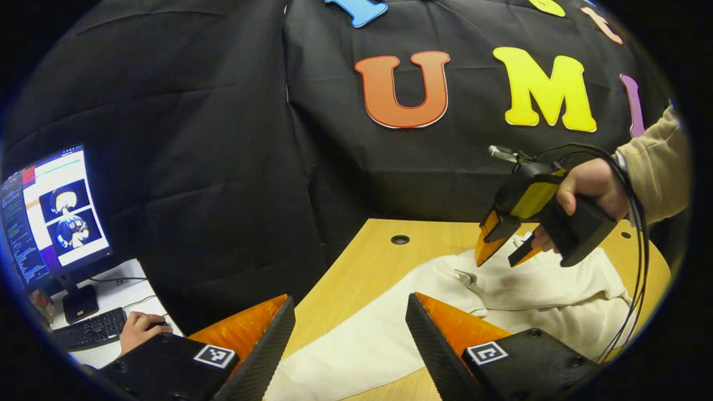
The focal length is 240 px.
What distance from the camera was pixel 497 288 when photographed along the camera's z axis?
340 mm

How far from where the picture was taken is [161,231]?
0.54 m

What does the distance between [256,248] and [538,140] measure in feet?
3.30

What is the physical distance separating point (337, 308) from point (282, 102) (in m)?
0.76

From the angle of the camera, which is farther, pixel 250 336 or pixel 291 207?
pixel 291 207

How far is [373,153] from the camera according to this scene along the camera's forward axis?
2.430 ft

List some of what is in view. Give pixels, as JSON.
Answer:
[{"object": "keyboard", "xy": [92, 327]}, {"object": "monitor", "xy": [52, 215]}, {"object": "tan sleeve cuff", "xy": [658, 160]}]

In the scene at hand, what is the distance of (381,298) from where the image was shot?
1.266 ft

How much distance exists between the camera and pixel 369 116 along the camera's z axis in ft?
2.33

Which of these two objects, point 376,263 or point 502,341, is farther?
point 376,263

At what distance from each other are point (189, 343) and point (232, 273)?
0.79 meters

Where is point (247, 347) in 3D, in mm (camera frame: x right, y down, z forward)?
(-48, 74, 76)

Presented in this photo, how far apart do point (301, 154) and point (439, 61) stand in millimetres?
608

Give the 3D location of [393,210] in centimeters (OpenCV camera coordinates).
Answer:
(12.7, 3.9, 78.6)

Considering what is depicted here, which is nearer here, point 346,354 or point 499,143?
point 346,354

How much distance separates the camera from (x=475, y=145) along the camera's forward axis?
23.50 inches

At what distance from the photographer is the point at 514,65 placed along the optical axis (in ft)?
1.49

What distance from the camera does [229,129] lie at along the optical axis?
0.64 metres
